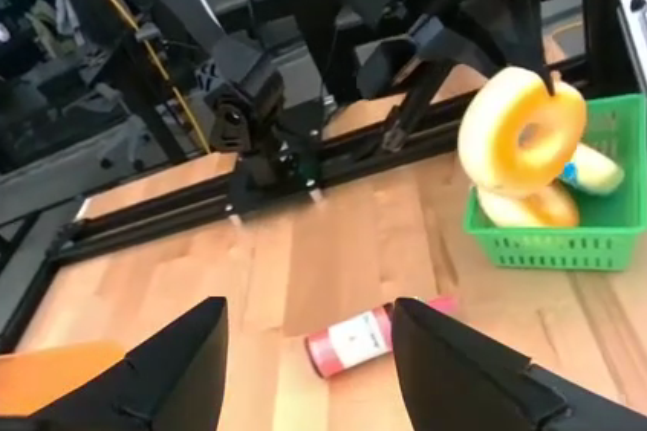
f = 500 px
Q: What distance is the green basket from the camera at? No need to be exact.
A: About 14 in.
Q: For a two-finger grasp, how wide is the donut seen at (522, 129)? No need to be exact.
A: About 3 in.
